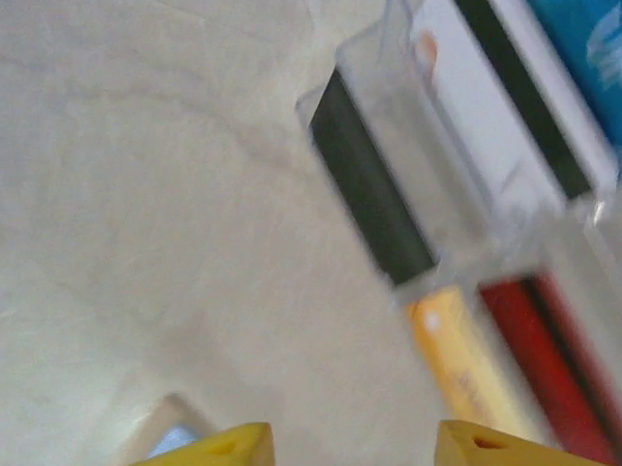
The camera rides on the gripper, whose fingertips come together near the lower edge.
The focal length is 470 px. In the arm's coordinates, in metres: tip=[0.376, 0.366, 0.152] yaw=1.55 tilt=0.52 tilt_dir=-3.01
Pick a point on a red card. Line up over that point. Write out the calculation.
Red card: pixel (566, 353)
Where the gripper would land: (376, 359)
Gap right in the picture ≈ 0.065 m
Gap up in the picture ≈ 0.011 m
Picture right, in the arm's axes = (cos(yaw), sin(yaw)) = (cos(1.55), sin(1.55)) = (0.021, 1.000)
Picture up, in the arm's axes = (-sin(yaw), cos(yaw)) = (-1.000, 0.021)
Move = gap right · picture right + gap up · picture up = 0.065 · (0.021, 1.000) + 0.011 · (-1.000, 0.021) = (-0.010, 0.065) m
Goal = tip + move = (0.376, 0.366) + (-0.010, 0.065) = (0.366, 0.431) m
Distance to move = √((-0.010)² + 0.065²) = 0.066 m
Lined up before the move (within 0.02 m)? 0.066 ≥ 0.02, so no
